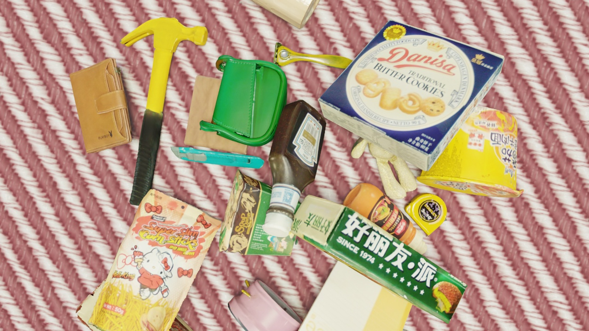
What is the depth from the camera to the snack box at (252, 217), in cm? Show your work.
Opposite edges: (238, 169), (238, 252)
True span parallel to the image plane ≈ 12.7 cm
Span in pixels = 252 - 169 = 83 px
Focal length ≈ 420 px
Distance = focal length × true span / span in pixels = 420 × 12.7 / 83 = 64.3 cm
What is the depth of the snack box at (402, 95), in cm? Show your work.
Opposite edges: (356, 56), (469, 116)
True span parallel to the image plane ≈ 17.9 cm
Span in pixels = √((469 - 356)² + (116 - 56)²) = 128 px
Distance = focal length × true span / span in pixels = 420 × 17.9 / 128 = 58.7 cm
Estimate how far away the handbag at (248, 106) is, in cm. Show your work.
Opposite edges: (257, 59), (235, 141)
True span parallel to the image plane ≈ 12.9 cm
Span in pixels = √((257 - 235)² + (141 - 59)²) = 85 px
Distance = focal length × true span / span in pixels = 420 × 12.9 / 85 = 63.7 cm
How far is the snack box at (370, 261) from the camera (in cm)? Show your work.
Opposite edges: (295, 211), (456, 305)
True span parallel to the image plane ≈ 26.0 cm
Span in pixels = √((456 - 295)² + (305 - 211)²) = 186 px
Distance = focal length × true span / span in pixels = 420 × 26.0 / 186 = 58.7 cm
